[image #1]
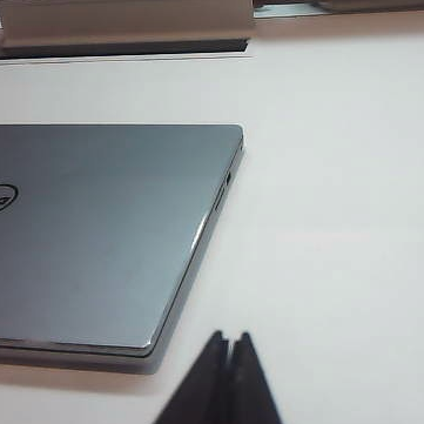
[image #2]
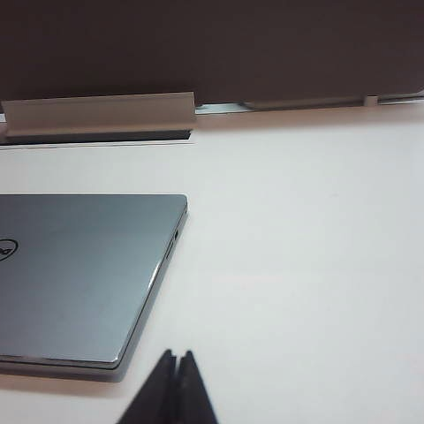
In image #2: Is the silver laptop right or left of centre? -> Left.
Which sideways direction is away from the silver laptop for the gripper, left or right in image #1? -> Right.
